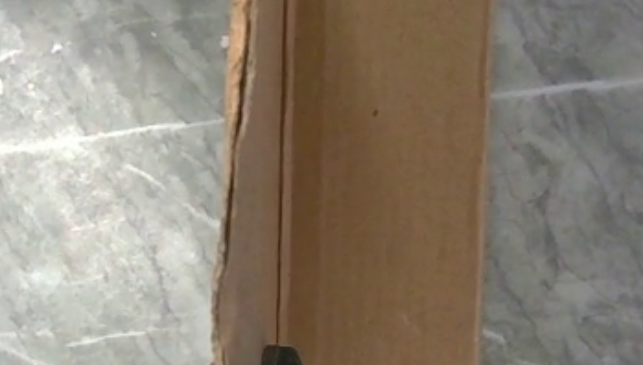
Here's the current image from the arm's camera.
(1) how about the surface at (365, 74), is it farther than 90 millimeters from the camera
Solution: Yes.
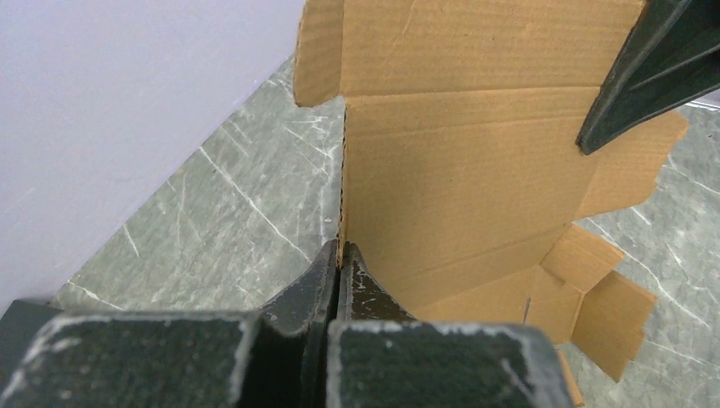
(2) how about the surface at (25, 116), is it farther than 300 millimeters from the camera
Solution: Yes.
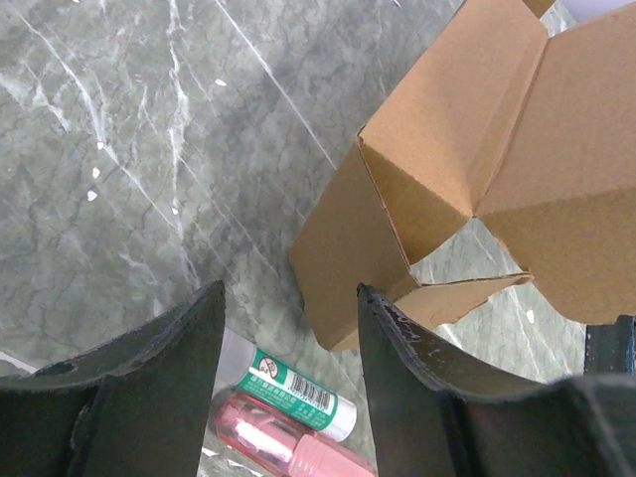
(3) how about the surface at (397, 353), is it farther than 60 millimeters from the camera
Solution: Yes.
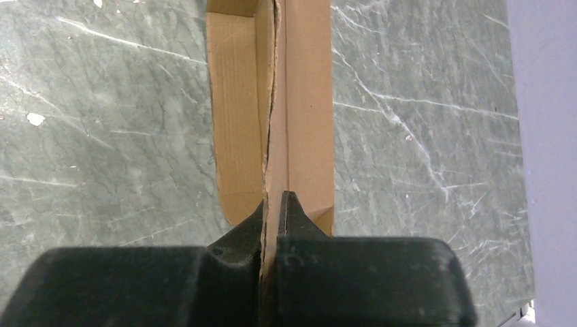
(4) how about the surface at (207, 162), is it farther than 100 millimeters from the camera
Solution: Yes.
